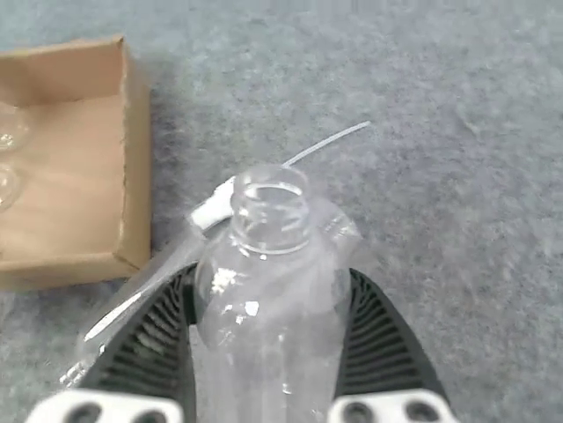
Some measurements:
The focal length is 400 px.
What depth does the camera see the spot at 133,100 at?
Roughly 10.4 in

Report the depth value at the spot at 407,42.
Roughly 11.7 in

Need depth of the spot at 113,275 from the camera.
Roughly 9.8 in

Need depth of the spot at 393,80 from the camera.
Roughly 11.3 in

From this vantage point, how far off is the spot at 214,139?
Roughly 11.4 in

What distance is the spot at 425,25 from the camera at?
Roughly 11.8 in

Compute the norm of the vector from the spot at 113,275 to the spot at 252,71.
Roughly 6.9 in

Range to the spot at 252,71?
Roughly 11.9 in

